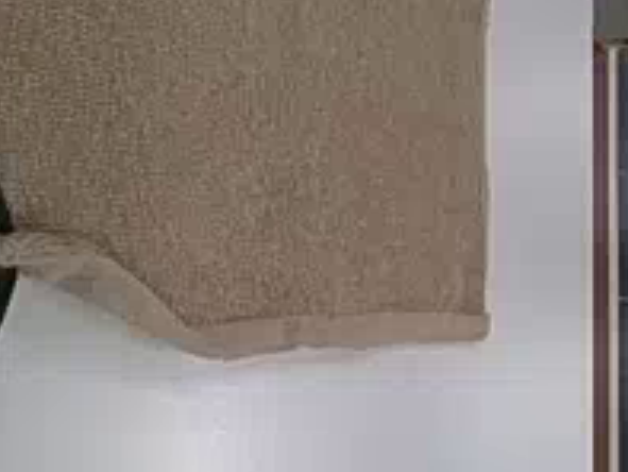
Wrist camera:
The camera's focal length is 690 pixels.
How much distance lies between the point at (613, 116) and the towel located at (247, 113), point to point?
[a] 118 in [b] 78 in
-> a
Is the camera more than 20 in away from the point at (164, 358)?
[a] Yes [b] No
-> b
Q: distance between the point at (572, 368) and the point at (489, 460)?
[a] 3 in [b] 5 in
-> b
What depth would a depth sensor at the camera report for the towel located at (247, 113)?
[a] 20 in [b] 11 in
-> b
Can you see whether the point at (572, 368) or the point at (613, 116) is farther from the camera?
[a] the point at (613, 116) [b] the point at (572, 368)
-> a
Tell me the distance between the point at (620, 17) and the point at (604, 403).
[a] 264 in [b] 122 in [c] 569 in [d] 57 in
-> d
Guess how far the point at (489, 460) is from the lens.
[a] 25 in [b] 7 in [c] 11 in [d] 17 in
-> d
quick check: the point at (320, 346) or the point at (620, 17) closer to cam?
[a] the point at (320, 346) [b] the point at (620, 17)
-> a
